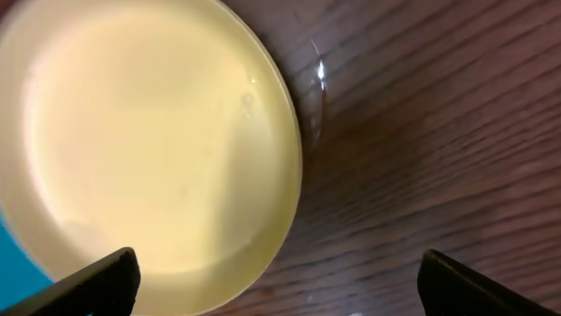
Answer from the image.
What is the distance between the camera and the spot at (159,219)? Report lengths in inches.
7.1 in
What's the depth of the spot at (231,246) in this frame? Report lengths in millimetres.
172 mm
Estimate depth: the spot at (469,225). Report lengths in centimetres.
15.6 cm
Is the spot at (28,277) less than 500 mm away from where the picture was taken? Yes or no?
yes
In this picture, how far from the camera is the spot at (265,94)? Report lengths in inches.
5.6 in
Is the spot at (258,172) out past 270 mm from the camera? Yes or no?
no
